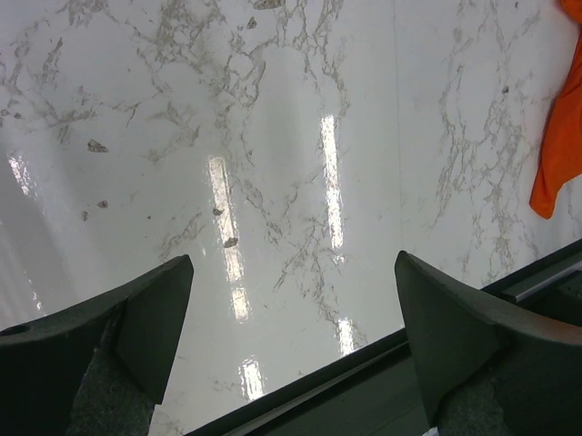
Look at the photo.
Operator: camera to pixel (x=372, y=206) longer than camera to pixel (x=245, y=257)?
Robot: yes
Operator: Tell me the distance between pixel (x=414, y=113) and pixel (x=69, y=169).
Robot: approximately 27 centimetres
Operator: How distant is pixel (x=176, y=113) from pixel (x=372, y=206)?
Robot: approximately 18 centimetres
